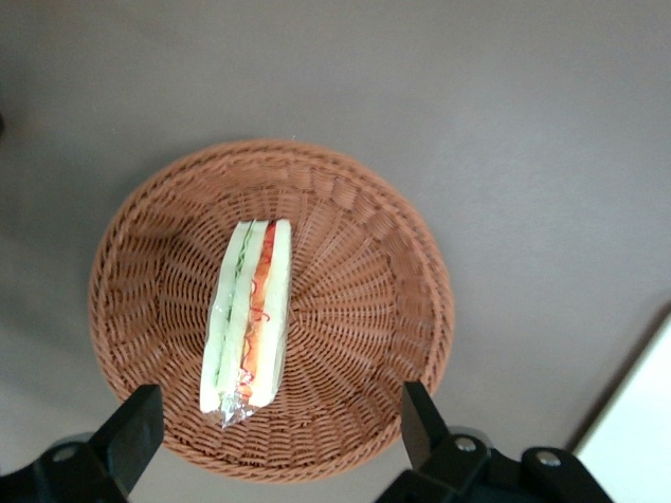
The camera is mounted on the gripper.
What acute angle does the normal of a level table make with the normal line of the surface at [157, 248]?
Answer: 53°
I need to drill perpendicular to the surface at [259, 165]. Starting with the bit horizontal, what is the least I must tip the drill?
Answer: 28°
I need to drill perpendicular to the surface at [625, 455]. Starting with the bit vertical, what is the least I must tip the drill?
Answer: 1°
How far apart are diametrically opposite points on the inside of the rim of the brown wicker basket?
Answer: 27.5 cm
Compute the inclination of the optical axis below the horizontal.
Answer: 79°
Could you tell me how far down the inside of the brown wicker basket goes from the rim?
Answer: 4.1 cm
